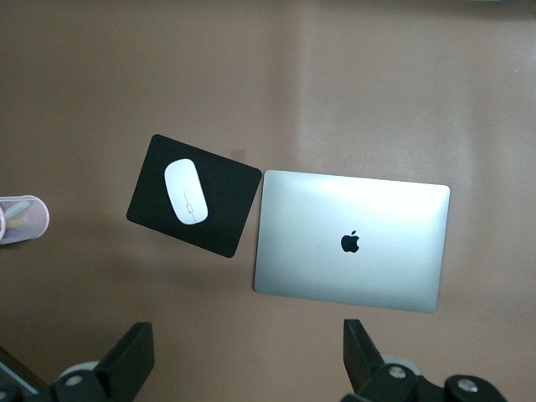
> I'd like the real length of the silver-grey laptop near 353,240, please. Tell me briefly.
I'd put the silver-grey laptop near 353,240 at 0.300 m.
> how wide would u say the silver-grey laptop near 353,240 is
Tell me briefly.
It measures about 0.208 m.
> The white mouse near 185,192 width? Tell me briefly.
Probably around 0.055 m.
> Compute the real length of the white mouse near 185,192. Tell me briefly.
My estimate is 0.111 m.
